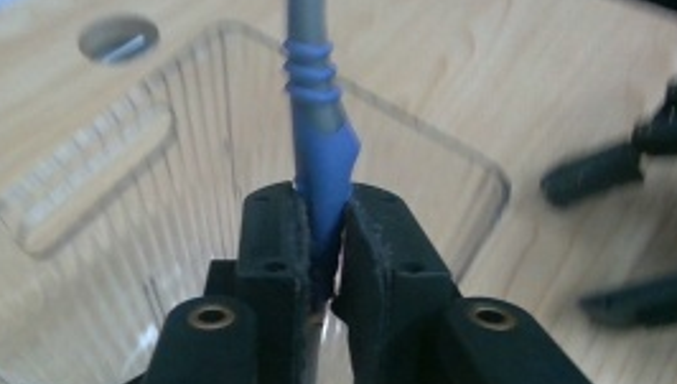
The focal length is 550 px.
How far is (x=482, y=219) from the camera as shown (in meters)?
0.146

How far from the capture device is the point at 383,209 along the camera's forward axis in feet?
0.325

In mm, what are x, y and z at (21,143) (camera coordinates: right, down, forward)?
(-164, -25, 269)

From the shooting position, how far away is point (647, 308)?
0.710 ft

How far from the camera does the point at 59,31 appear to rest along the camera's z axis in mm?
329

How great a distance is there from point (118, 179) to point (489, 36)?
28.8 centimetres

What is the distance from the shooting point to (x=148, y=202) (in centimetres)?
15.8

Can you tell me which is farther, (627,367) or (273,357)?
(627,367)

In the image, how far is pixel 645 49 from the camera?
1.230ft

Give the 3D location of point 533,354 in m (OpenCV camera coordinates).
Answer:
(0.022, 0.019, 0.067)

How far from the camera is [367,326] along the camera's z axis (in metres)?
0.085

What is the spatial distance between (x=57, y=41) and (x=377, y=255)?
0.315 m

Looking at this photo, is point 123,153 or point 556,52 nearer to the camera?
point 123,153

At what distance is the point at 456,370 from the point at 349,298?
0.097 feet

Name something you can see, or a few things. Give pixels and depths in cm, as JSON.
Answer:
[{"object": "fork", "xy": [314, 148], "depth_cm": 9.7}, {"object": "ribbed walls", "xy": [110, 214], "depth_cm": 14.6}]

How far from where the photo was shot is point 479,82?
1.105ft

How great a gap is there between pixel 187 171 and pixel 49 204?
4.9cm

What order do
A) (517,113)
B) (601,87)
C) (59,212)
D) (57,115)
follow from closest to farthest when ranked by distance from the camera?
1. (59,212)
2. (57,115)
3. (517,113)
4. (601,87)
